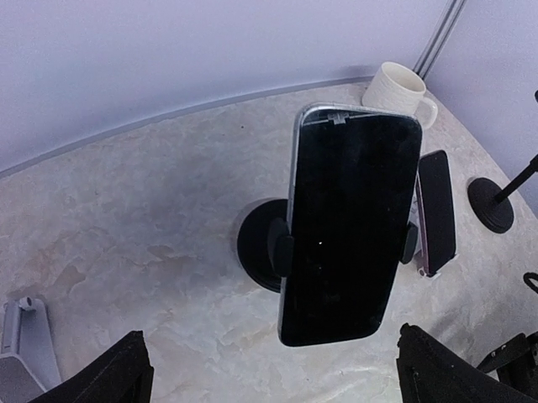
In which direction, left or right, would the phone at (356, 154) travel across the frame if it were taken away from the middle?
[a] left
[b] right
[b]
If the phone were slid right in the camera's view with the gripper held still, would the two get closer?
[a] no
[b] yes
[a]
